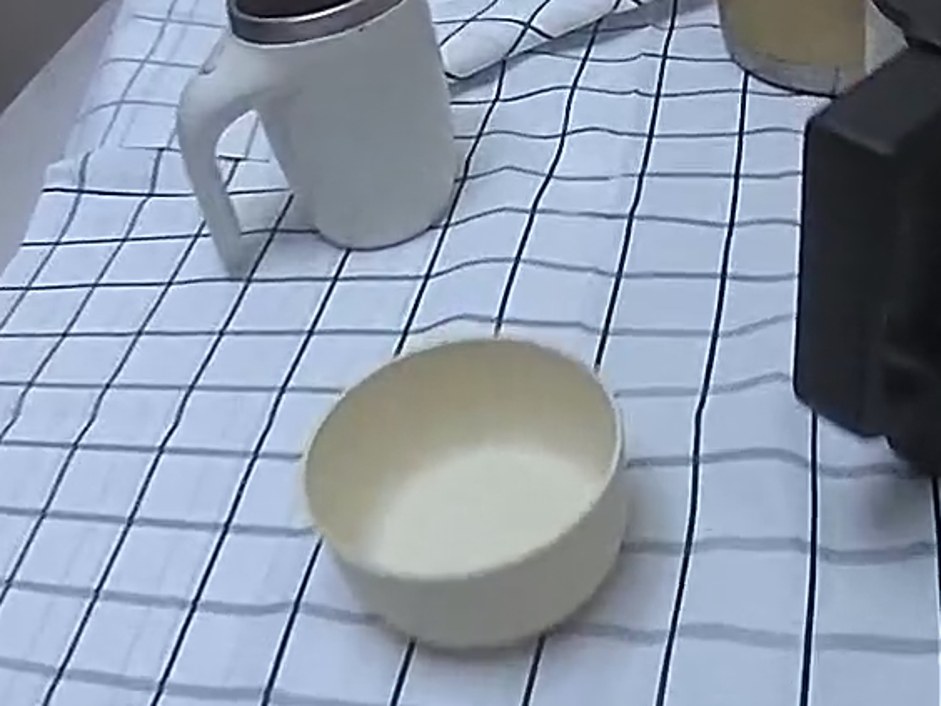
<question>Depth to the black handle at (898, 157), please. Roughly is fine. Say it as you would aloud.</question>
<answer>Three hundred fourteen millimetres</answer>
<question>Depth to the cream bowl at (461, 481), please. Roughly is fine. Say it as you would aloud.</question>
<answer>Four hundred seventy-six millimetres</answer>
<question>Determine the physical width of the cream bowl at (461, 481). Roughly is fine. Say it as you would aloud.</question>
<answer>One hundred thirteen millimetres</answer>
